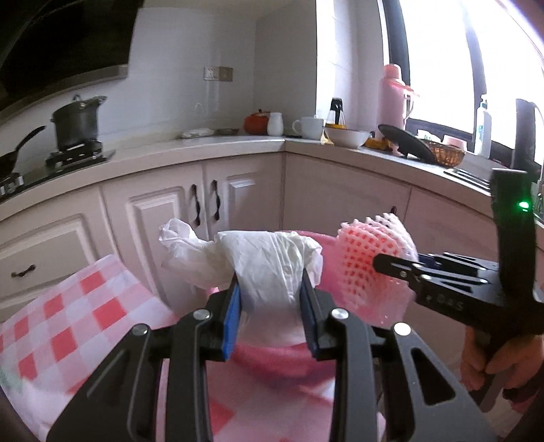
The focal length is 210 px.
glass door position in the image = no glass door in view
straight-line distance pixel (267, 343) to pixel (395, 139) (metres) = 0.710
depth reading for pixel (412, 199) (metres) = 0.403
